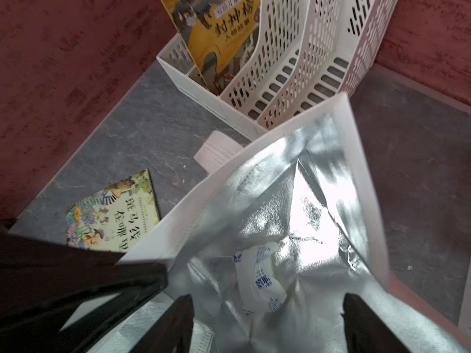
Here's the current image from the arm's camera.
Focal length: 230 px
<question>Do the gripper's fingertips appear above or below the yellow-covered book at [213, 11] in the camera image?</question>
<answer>Below.</answer>
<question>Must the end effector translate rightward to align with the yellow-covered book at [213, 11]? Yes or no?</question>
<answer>No.</answer>
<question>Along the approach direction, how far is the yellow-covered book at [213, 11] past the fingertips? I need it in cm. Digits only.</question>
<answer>32.2</answer>
